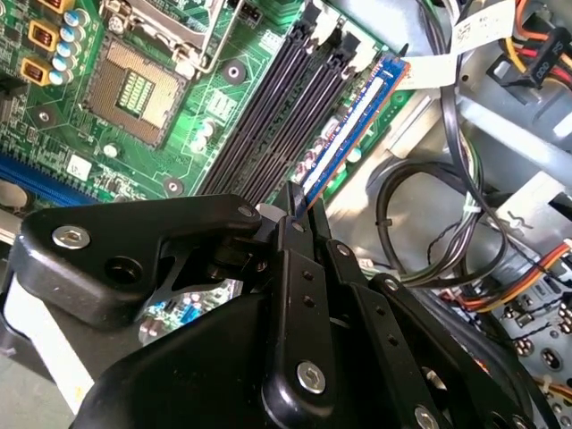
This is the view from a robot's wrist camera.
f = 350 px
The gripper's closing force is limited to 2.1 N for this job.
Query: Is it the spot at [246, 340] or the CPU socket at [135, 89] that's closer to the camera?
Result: spot at [246, 340]
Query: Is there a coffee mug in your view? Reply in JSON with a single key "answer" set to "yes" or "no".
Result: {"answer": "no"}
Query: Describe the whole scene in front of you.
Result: You are looking down into an open metal computer case with a green motherboard at the upper left, including a square processor socket and long black memory slots. Your black gripper reaches up from the bottom of the view and holds a slim blue module next to the slots. Bundles of black, orange, red and yellow cables run along the right side of the case.
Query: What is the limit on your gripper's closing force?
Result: 2.1 N
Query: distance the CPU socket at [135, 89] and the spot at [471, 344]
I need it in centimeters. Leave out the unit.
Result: 21.6
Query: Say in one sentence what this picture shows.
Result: A black gripper holds a thin blue stick-like module over a green circuit board inside an open metal computer case.
